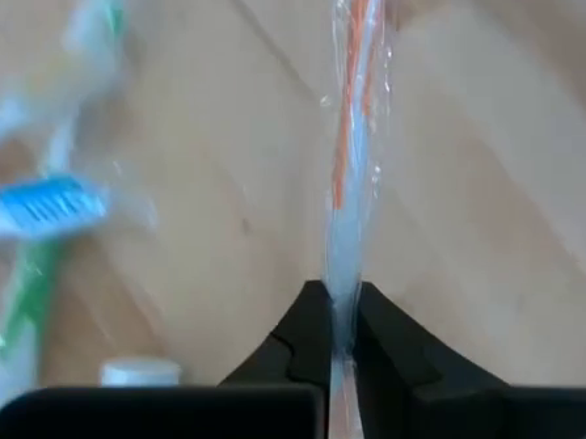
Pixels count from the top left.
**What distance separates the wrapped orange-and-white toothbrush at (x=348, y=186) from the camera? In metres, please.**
0.153m

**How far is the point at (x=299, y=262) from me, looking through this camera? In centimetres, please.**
14.8cm

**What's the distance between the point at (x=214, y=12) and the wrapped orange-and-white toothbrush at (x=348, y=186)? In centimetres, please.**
8.2cm

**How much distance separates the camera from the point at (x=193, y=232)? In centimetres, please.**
14.6cm

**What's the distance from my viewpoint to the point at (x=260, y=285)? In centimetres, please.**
14.5cm

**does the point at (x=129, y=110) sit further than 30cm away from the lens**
no

